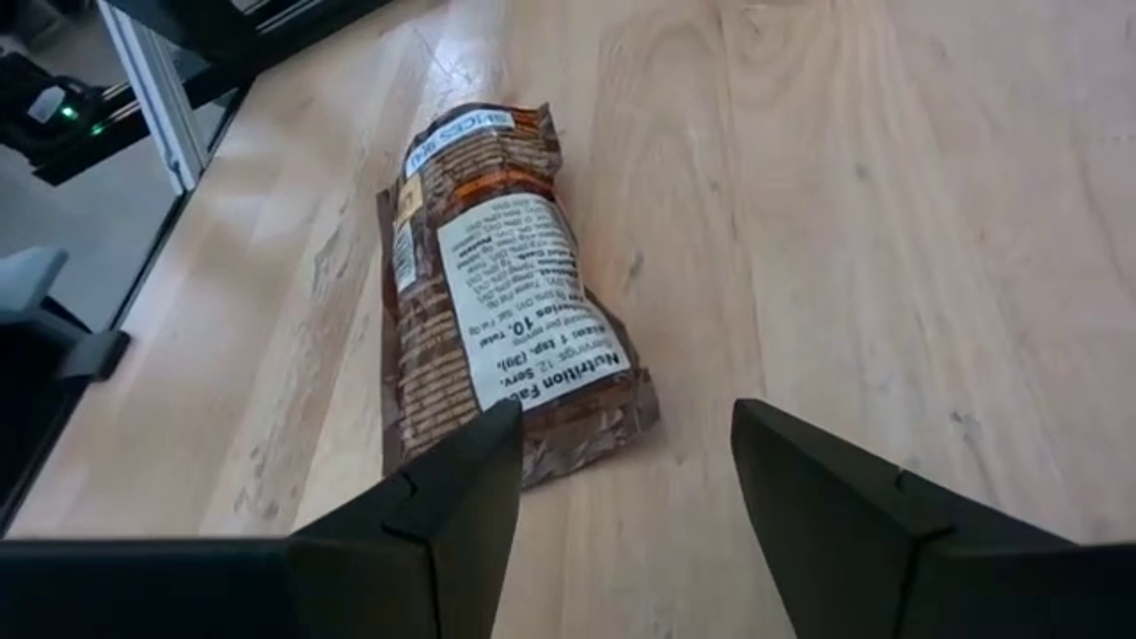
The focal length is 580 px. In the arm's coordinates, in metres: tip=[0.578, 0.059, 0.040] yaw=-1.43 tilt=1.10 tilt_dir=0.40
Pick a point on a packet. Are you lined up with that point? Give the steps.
Packet: at (499, 331)
Spot straight below the gripper: (673, 471)
Error right in the image ≈ -0.035 m
Error up in the image ≈ 0.037 m
Image right, in the arm's axes = (cos(yaw), sin(yaw)) = (cos(-1.43), sin(-1.43)) = (0.140, -0.990)
Image up, in the arm's axes = (-sin(yaw), cos(yaw)) = (0.990, 0.140)
Move = error right × image right + error up × image up = -0.035 × (0.140, -0.990) + 0.037 × (0.990, 0.140) = (0.032, 0.040) m
New position = tip + move = (0.578, 0.059) + (0.032, 0.040) = (0.610, 0.099) m
Distance to move = √(0.032² + 0.040²) = 0.051 m
Lined up (within 0.02 m)? 0.051 ≥ 0.02, so no
